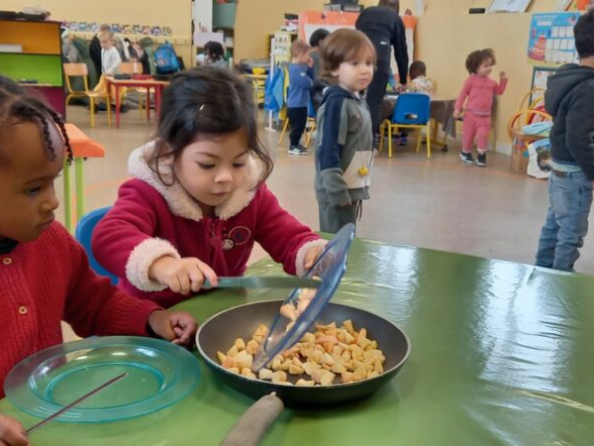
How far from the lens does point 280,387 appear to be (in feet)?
2.86

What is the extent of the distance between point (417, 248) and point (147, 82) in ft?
21.0

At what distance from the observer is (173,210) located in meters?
1.40

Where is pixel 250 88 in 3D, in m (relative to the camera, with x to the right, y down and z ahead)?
(-0.10, -0.29, 1.44)

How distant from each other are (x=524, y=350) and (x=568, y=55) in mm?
5447

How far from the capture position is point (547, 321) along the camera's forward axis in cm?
126

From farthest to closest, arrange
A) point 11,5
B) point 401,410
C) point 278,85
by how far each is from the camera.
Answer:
point 11,5 → point 278,85 → point 401,410

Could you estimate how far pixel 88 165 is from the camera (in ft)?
18.6

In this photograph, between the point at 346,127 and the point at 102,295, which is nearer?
the point at 102,295

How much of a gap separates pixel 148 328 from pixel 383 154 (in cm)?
587

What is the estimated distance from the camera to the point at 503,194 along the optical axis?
5.21m

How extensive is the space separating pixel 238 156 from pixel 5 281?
1.59ft

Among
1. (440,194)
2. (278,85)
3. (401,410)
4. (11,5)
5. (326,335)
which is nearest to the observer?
(401,410)

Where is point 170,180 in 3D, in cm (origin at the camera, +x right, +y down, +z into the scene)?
(-25, -9, 137)

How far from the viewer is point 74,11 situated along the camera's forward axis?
10.0 metres

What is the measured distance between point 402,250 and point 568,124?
1.65 metres

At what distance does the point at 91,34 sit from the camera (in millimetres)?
10171

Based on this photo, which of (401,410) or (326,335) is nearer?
(401,410)

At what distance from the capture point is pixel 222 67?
4.60 ft

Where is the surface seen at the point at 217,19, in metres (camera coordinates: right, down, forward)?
(-1.32, -3.37, 11.23)

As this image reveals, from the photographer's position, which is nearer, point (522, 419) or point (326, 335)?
point (522, 419)

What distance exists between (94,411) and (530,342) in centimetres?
73

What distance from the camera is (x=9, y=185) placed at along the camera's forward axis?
918 millimetres
